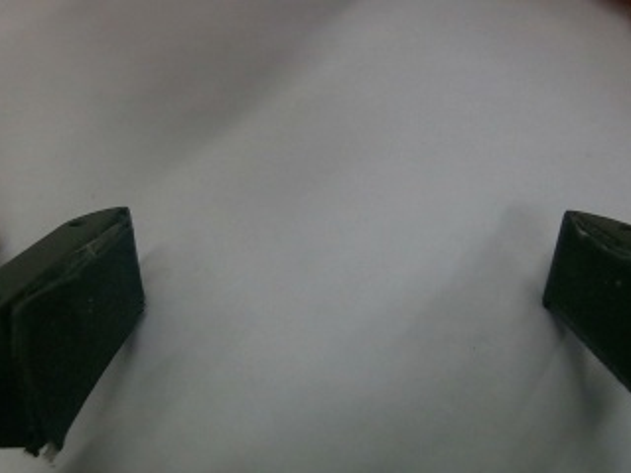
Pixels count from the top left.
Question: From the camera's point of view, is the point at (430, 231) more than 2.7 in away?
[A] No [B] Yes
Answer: B

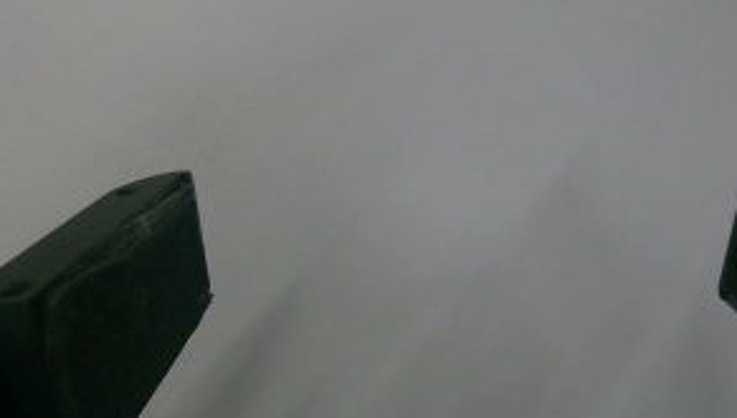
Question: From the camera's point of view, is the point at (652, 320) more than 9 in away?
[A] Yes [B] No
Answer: B

